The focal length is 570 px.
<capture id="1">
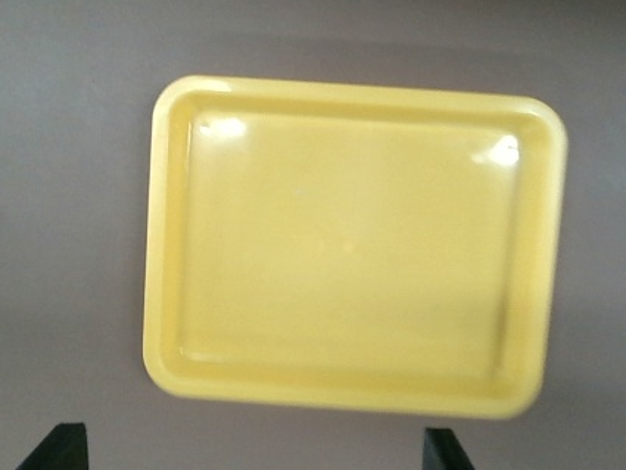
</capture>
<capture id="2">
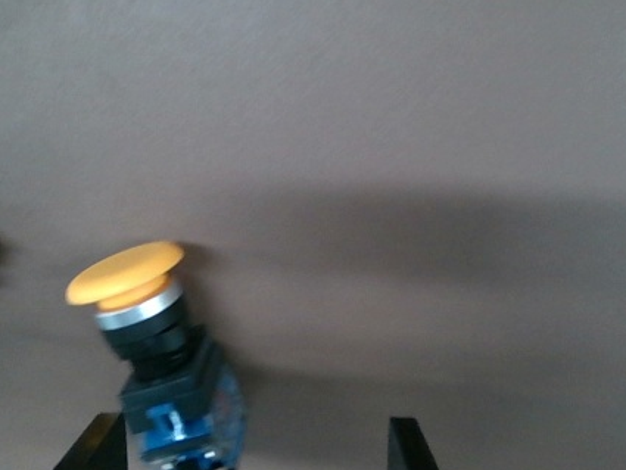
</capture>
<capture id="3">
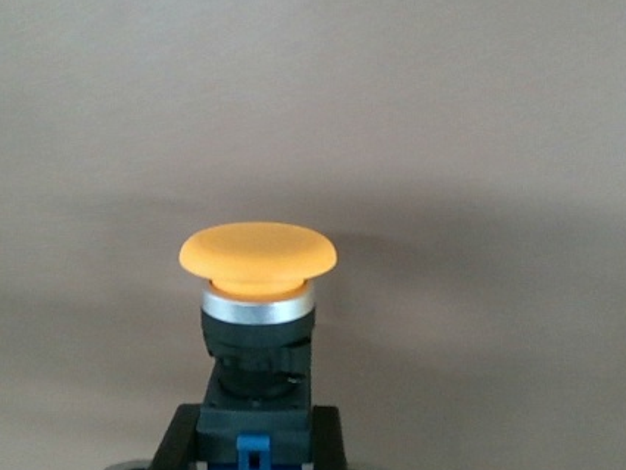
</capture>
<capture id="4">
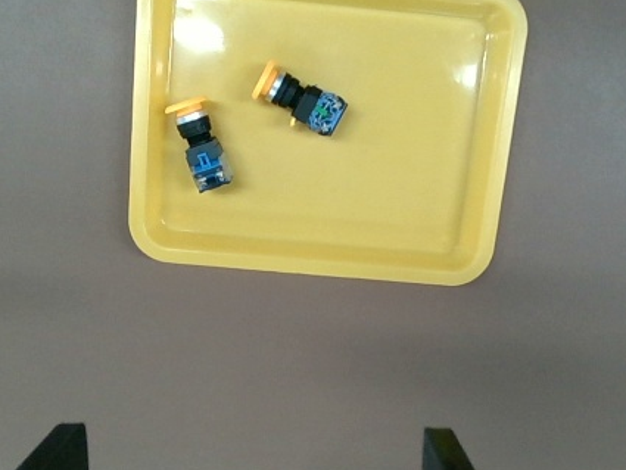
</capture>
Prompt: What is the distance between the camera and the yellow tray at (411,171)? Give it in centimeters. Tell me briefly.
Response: 53.9 cm.

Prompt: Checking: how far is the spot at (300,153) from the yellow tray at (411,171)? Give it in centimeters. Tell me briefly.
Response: roughly 10.5 cm

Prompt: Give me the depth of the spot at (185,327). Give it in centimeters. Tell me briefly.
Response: Somewhere near 55.8 cm.

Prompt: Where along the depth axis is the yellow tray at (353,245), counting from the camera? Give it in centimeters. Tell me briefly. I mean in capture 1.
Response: 49.5 cm or so.

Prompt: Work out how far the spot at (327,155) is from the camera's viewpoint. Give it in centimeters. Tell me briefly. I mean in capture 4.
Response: 53.3 cm or so.

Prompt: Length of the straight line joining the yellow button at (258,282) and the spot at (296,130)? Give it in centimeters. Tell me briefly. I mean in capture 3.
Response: Roughly 8.6 cm in a straight line.

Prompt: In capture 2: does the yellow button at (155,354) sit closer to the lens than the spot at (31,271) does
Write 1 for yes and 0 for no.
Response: 1

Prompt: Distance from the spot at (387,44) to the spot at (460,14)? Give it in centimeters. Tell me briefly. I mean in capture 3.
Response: Close to 2.7 cm.

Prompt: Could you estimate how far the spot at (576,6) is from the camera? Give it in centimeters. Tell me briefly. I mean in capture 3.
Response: Close to 19.7 cm.

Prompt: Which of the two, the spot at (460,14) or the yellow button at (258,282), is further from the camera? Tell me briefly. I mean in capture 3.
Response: the spot at (460,14)

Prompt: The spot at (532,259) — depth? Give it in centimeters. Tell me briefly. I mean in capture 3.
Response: About 21.8 cm from the camera.

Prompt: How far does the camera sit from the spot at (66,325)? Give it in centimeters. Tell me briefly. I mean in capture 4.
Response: I'd say 55.3 cm.

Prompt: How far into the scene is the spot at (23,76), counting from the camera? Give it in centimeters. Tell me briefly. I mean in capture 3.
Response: Roughly 20.1 cm.

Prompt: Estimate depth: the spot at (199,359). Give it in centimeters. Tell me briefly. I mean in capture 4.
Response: The spot at (199,359) sits about 56.5 cm away.

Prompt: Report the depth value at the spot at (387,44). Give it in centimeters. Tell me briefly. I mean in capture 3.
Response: 20.0 cm.

